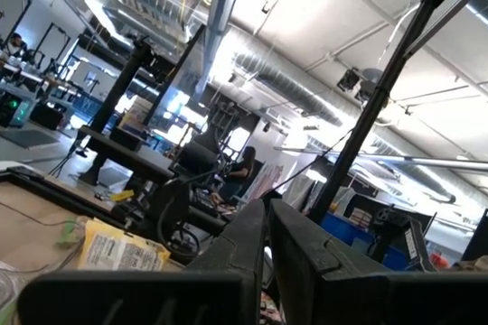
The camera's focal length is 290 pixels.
Work out how far the yellow Maruchan packet at (117, 251) is from the camera's viewpoint. approx. 0.370 metres
In the image, to point at the yellow Maruchan packet at (117, 251), up or down for the end effector? down
The yellow Maruchan packet at (117, 251), left or right of the fingertips, and how much? 0.169 metres to the left
